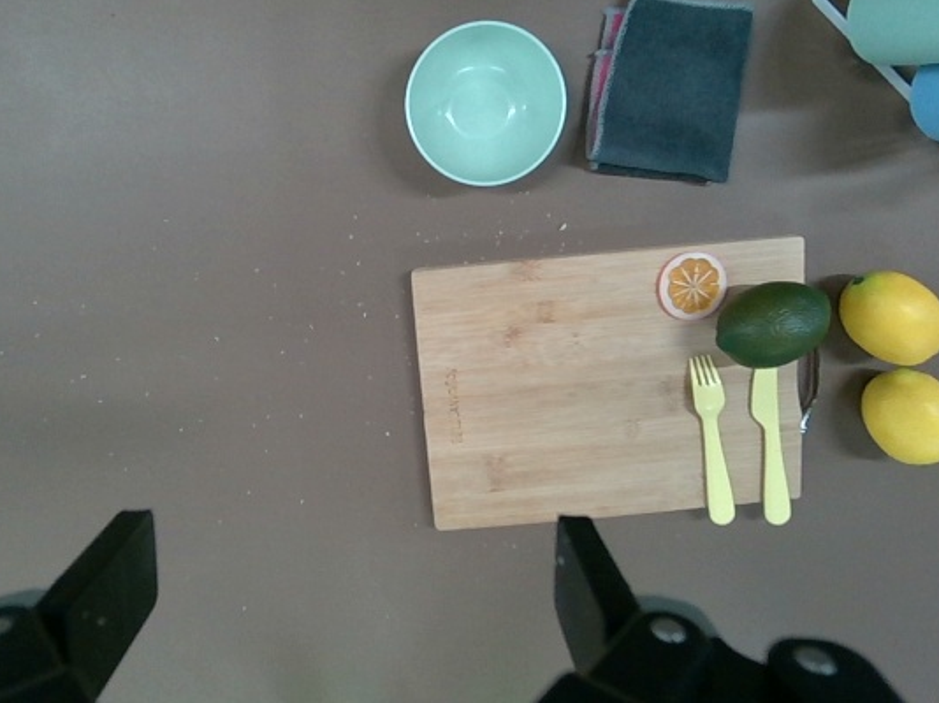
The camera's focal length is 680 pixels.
(1) how far is the green bowl seen at (486, 92) off the gripper centerline, left or right?
Options: right: 7.8 centimeters | left: 7.8 centimeters
Solution: right: 7.8 centimeters
(2) Tool tip moves 20 centimeters along its heading. Still short of the cutting board seen at (556, 394) afterwards?
Options: Yes | No
Solution: Yes
(3) What's the horizontal offset of the cutting board seen at (556, 394) from the tool tip in this view?
Options: right: 14.3 centimeters | left: 14.3 centimeters
Solution: right: 14.3 centimeters
(4) find the forward offset of the green bowl seen at (486, 92) from the fingertips along the approach axis
Options: 24.9 centimeters | 15.5 centimeters | 40.1 centimeters | 9.6 centimeters
Solution: 40.1 centimeters
